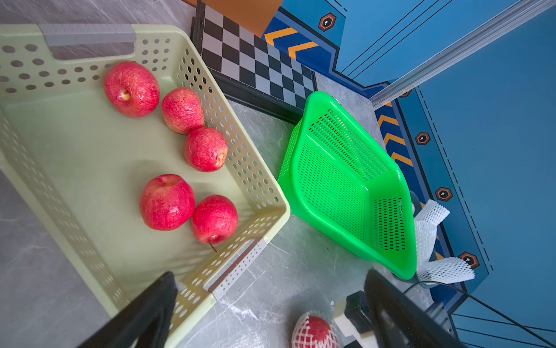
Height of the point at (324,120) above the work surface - 2.3 inches
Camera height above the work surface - 11.8 inches
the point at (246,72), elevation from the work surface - 1.5 inches
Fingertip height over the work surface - 8.3 inches
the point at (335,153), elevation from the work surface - 0.7 inches
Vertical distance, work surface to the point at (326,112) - 3.0 inches
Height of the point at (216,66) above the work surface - 1.5 inches
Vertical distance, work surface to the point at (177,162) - 0.0 inches
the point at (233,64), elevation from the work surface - 1.5 inches
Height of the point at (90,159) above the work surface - 0.0 inches
